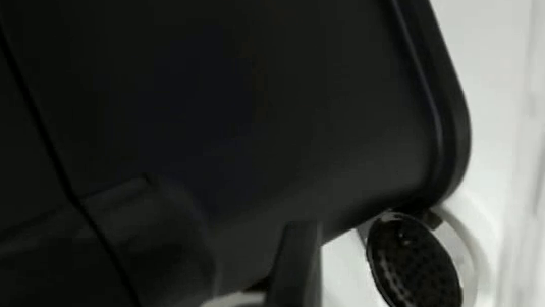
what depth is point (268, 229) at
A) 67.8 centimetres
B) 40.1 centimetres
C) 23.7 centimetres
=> B
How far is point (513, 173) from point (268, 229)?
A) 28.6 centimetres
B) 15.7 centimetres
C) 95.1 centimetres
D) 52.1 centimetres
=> B
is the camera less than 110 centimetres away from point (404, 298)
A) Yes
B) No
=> A
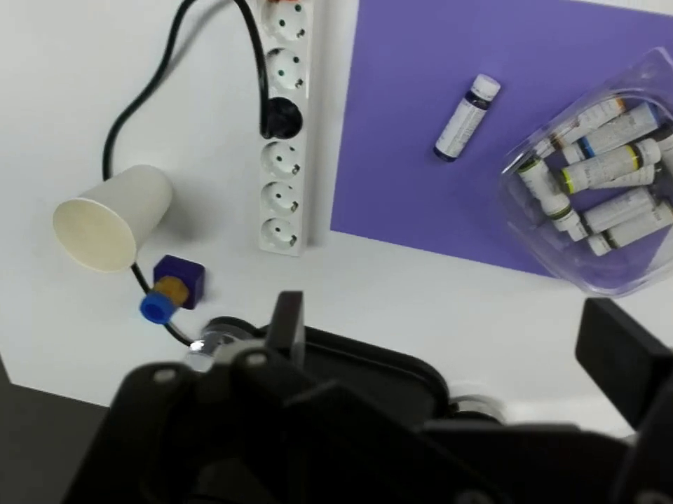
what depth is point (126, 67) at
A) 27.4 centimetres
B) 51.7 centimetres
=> B
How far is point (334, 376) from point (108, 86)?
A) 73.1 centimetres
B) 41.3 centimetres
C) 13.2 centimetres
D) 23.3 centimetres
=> B
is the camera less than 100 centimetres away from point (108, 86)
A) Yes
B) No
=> A
